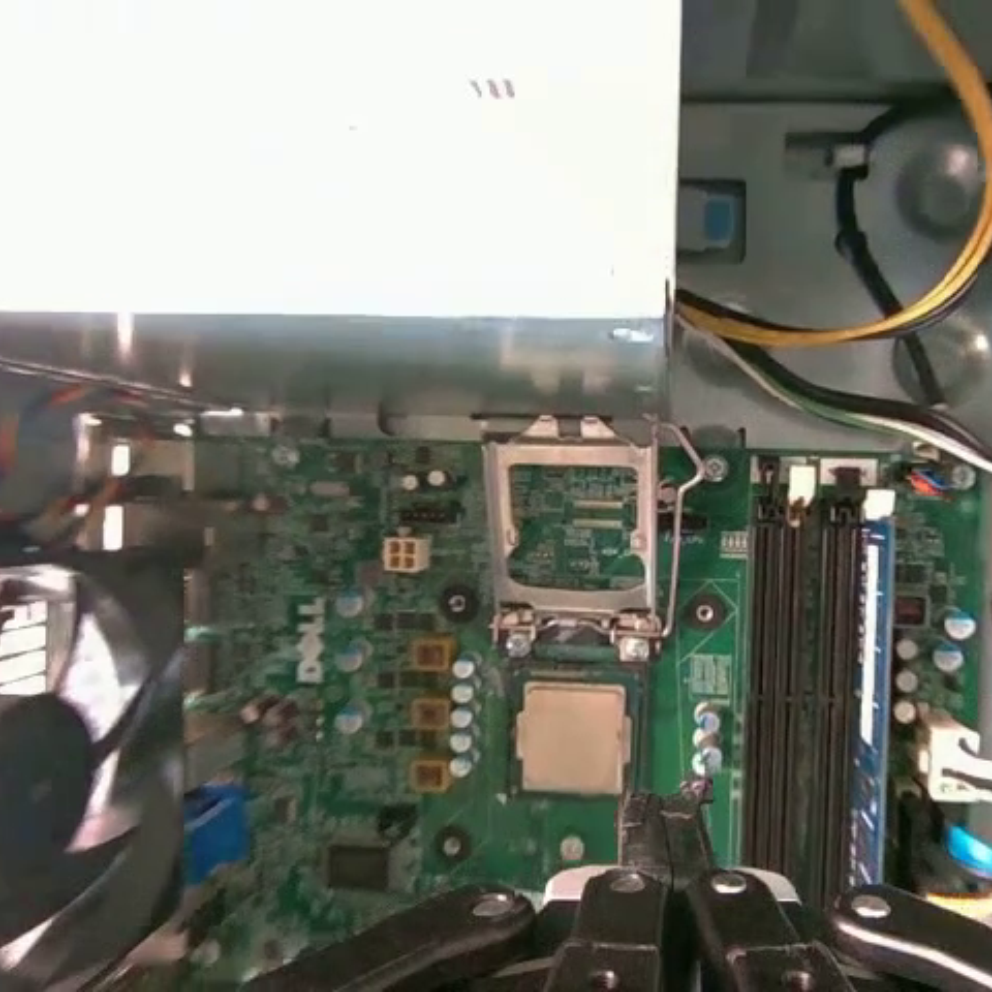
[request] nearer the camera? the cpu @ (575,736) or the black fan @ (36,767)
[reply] black fan
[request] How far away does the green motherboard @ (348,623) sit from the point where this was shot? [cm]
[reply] 25.3
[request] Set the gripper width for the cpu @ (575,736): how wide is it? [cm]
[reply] 3.4
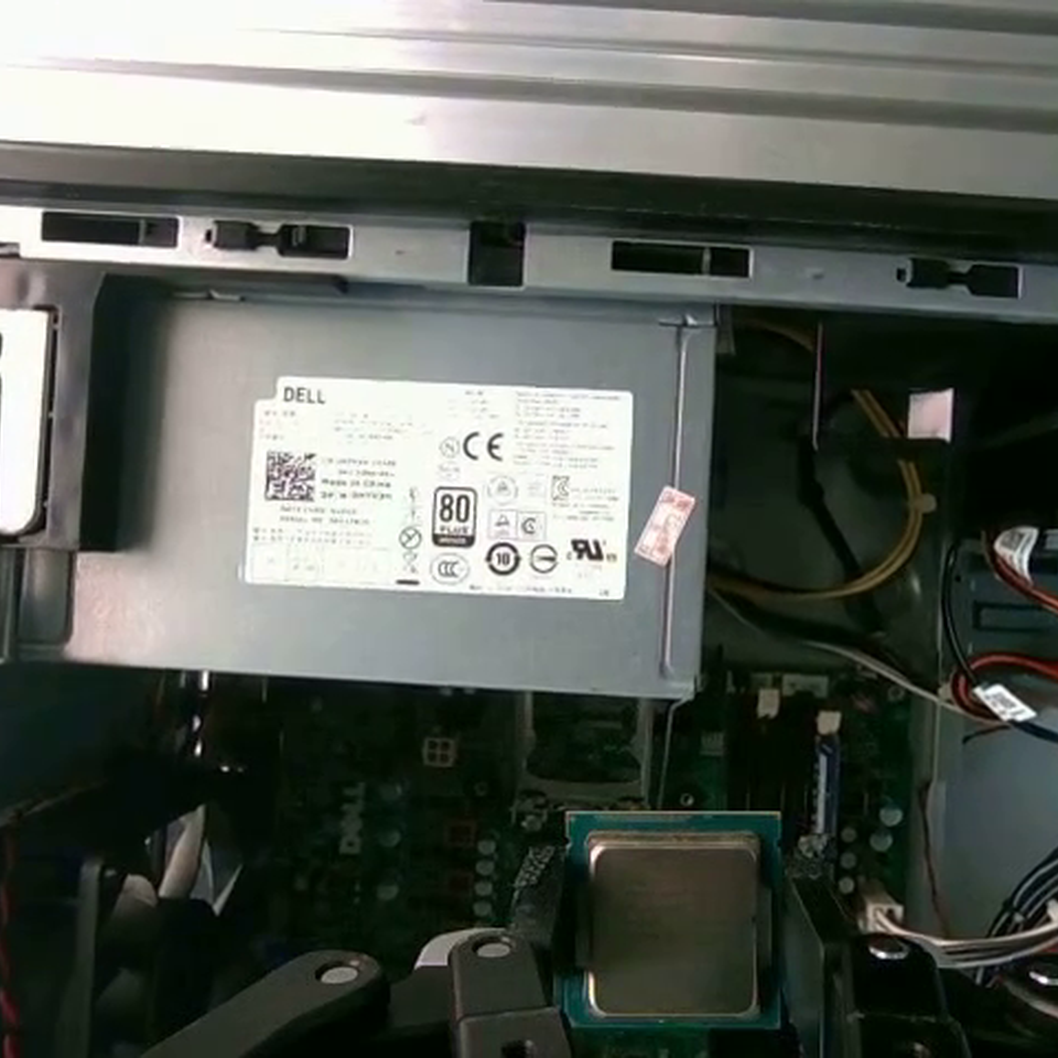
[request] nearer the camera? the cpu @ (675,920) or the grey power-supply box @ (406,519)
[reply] cpu
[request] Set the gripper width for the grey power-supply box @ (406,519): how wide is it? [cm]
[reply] 7.8
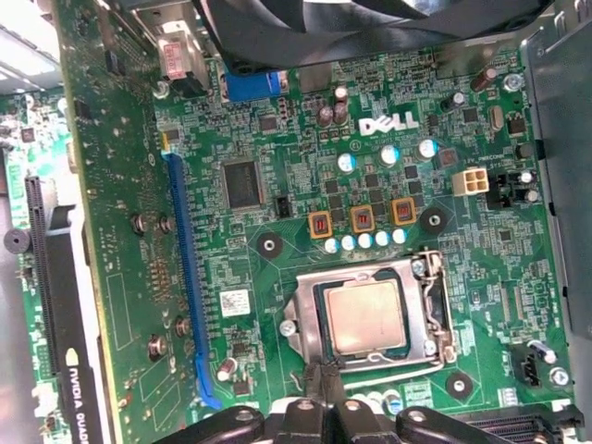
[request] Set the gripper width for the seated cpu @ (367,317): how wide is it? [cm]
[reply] 3.2
